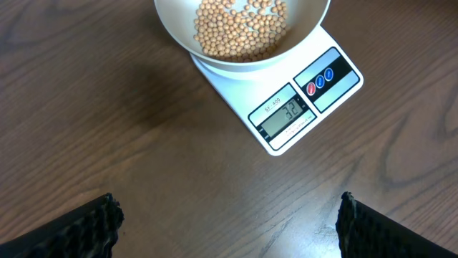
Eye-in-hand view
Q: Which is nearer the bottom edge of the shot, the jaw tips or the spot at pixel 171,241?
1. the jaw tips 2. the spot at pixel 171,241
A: 2. the spot at pixel 171,241
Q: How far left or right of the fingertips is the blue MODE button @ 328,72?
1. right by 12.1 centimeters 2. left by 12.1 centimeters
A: 1. right by 12.1 centimeters
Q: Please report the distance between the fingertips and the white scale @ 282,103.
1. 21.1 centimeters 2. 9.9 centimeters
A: 1. 21.1 centimeters
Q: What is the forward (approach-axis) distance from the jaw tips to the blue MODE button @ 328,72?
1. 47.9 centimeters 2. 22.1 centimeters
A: 2. 22.1 centimeters
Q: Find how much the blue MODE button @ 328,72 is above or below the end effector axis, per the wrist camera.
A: up by 0.8 centimeters
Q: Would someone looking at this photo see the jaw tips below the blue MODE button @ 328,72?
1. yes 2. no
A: 1. yes
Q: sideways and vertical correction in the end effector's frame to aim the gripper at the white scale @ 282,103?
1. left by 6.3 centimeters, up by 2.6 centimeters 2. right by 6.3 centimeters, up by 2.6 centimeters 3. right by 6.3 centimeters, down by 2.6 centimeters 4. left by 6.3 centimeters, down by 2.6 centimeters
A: 3. right by 6.3 centimeters, down by 2.6 centimeters
